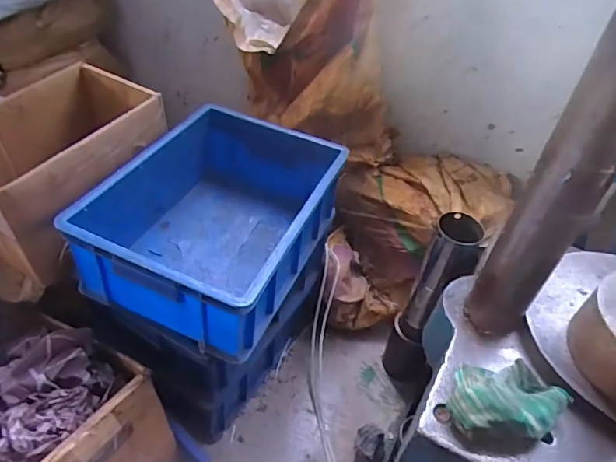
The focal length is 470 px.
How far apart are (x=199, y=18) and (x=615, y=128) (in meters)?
1.210

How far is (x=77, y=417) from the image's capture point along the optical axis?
0.627 metres

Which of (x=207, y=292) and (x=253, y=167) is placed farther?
(x=253, y=167)

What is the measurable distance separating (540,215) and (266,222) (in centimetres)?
54.2

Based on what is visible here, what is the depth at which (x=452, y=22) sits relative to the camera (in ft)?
3.283

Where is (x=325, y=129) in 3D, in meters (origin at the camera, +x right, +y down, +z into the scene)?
(0.040, -0.232, 1.082)

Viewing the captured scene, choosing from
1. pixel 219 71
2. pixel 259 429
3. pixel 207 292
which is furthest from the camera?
pixel 219 71

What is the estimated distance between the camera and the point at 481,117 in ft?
3.609

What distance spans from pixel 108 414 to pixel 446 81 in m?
0.938

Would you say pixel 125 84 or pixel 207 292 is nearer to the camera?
pixel 207 292

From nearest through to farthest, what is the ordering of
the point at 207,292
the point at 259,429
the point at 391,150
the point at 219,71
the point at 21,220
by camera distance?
the point at 207,292, the point at 21,220, the point at 259,429, the point at 391,150, the point at 219,71

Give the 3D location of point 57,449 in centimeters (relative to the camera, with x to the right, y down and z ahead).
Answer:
(-29.9, 26.1, 56.5)

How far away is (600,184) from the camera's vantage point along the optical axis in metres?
0.405

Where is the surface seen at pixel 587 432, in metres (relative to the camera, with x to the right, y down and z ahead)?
(0.280, 0.202, 0.475)

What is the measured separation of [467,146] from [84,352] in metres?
0.919

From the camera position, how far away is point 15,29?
1202 mm

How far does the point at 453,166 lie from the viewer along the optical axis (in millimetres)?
1115

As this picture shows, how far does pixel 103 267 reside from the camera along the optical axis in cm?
66.1

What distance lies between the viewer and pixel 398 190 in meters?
1.037

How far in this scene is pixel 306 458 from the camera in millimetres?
883

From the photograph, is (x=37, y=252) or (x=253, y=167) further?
(x=253, y=167)

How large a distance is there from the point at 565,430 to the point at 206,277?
0.551 m

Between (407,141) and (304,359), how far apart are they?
57.1cm
